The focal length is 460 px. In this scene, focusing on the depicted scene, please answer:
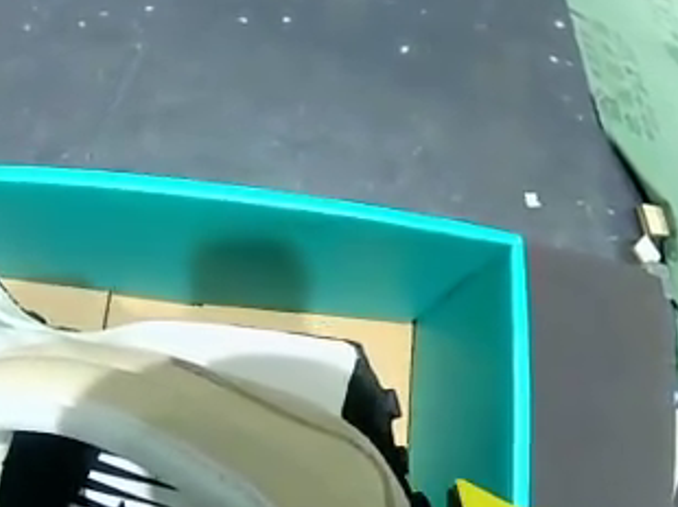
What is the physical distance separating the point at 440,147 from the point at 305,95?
1.429ft

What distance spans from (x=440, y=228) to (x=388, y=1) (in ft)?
5.511

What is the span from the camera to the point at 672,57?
200.7 cm

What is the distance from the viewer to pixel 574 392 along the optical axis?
0.332 meters

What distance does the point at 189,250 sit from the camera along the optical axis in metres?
0.226

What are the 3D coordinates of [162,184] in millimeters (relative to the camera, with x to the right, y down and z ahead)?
(-72, -29, 180)

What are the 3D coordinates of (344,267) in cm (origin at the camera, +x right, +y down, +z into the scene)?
(0.3, 0.7, 23.6)

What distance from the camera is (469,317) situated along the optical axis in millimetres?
229

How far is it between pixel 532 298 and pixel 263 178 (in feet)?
3.131

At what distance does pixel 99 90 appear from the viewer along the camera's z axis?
3.955ft

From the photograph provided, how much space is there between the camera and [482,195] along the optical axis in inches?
52.25

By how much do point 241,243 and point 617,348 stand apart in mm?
336

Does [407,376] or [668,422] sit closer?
[407,376]

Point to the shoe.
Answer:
[101, 494]

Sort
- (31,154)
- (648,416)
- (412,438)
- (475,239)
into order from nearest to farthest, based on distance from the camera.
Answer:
(475,239) < (412,438) < (648,416) < (31,154)

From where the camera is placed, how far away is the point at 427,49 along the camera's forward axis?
1.515 m

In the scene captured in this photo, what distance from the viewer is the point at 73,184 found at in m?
0.174

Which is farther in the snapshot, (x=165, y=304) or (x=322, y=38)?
(x=322, y=38)
